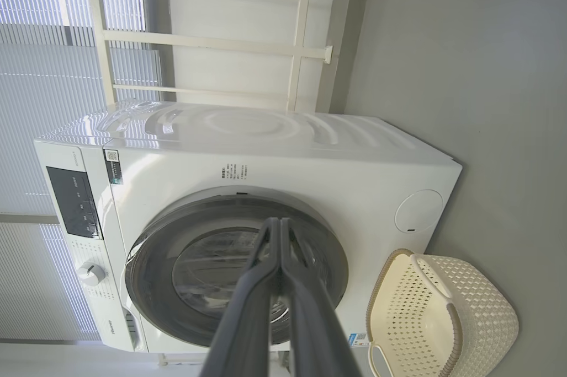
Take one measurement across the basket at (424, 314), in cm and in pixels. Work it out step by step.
True span ≈ 30.0 cm
Edges: (366, 315), (515, 313)
Apparent span = √((515 − 366)² + (315 − 313)²) = 149 px
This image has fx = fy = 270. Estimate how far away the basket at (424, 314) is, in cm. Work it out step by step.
Distance from the camera = focal length × true span ÷ apparent span = 270 × 30.0 ÷ 149 = 54.4 cm
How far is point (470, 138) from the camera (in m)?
0.532
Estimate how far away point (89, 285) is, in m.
0.588
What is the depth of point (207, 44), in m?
1.076
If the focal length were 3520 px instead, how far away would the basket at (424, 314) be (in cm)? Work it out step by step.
Distance from the camera = focal length × true span ÷ apparent span = 3520 × 30.0 ÷ 149 = 708.7 cm
